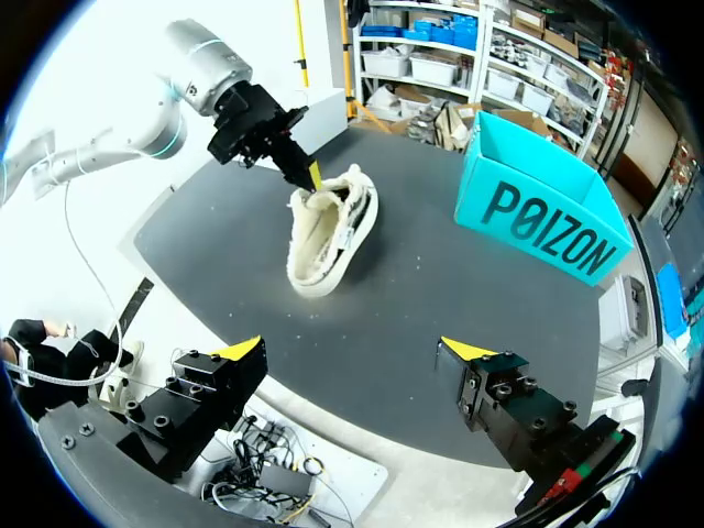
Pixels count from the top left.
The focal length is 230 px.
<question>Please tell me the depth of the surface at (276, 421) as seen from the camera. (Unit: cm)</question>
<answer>73.9</answer>
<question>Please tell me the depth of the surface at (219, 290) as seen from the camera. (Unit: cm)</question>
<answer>35.8</answer>
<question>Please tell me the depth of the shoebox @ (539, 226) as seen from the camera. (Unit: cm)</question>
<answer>31.5</answer>
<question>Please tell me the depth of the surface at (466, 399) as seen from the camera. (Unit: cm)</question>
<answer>7.6</answer>
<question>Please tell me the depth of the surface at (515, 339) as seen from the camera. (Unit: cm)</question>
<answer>28.7</answer>
